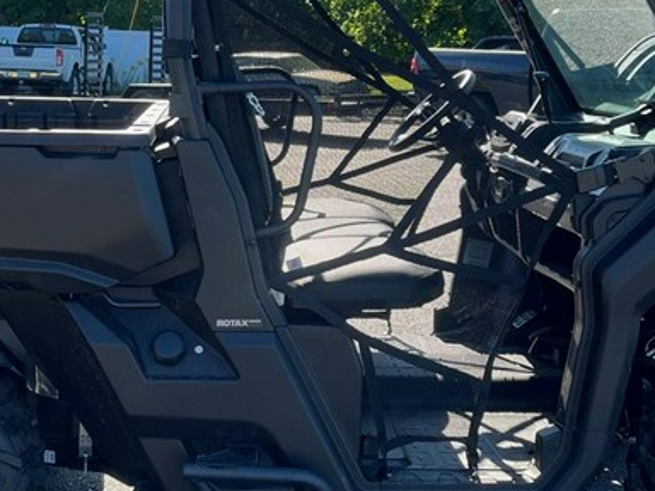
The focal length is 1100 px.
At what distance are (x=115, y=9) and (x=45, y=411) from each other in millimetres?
26594

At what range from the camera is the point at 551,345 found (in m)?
4.15

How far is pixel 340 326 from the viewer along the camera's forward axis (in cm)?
328

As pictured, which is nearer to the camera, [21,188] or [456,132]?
[21,188]

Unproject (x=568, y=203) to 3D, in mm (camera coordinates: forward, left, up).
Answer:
(3509, -770, 135)

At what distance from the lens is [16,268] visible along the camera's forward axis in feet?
10.0

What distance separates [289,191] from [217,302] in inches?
23.3

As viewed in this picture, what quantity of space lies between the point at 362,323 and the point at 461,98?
808mm

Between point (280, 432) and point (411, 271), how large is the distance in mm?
702

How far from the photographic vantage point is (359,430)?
3.34 m

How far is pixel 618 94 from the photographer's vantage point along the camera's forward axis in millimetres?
3971

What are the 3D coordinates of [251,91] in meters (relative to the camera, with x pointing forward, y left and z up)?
(3.23, 0.23, 0.46)

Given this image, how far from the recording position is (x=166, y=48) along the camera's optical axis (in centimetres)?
301

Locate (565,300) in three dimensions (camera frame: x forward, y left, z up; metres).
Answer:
(4.12, -0.89, -0.21)

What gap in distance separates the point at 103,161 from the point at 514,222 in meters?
1.70

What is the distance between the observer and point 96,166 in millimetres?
3012

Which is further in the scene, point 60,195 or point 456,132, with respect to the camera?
point 456,132

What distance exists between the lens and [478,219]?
3.43 meters

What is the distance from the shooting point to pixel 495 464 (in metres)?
3.56

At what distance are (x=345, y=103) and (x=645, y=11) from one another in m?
1.01
